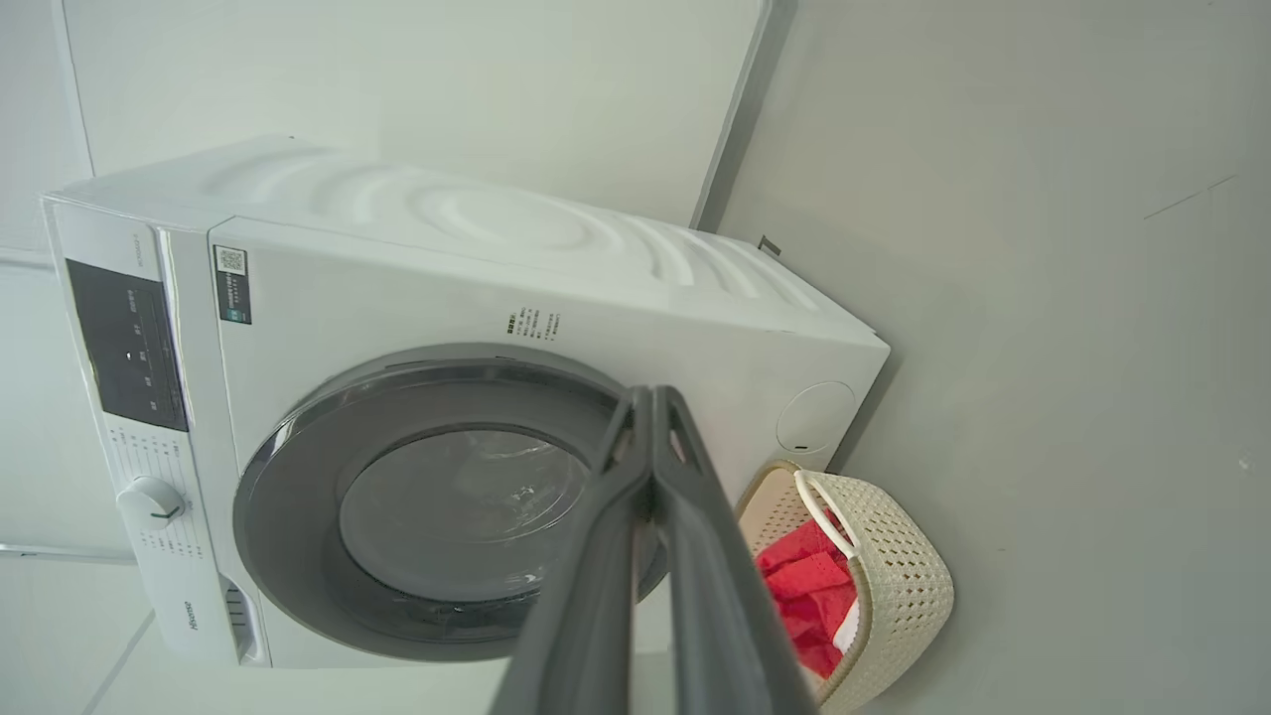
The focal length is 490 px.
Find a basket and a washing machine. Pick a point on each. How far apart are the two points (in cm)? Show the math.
Basket: at (894, 612), depth ≈ 36.5 cm
Washing machine: at (324, 339), depth ≈ 31.9 cm
Difference in the image plane ≈ 45.1 cm
Depth difference = 36.5 − 31.9 = 4.6 cm
Straight-line distance = √(difference in the image plane² + depth difference²) = √(45.1² + 4.6²) = 45.3 cm
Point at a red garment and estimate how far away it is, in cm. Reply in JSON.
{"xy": [800, 564], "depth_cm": 46.5}
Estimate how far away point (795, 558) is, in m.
0.474
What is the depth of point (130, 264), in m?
0.274
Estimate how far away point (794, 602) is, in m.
0.457
